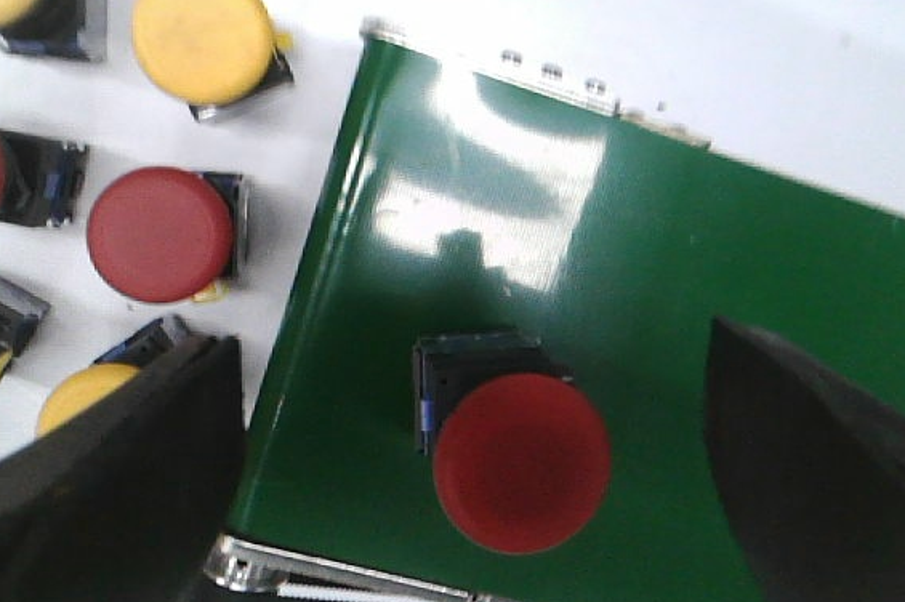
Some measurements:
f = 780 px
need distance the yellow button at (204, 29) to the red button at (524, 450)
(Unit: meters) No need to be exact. 0.14 meters
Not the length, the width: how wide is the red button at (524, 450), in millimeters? 36 millimeters
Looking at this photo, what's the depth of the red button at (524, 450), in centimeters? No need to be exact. 16 centimeters
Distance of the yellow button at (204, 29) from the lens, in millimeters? 221 millimeters
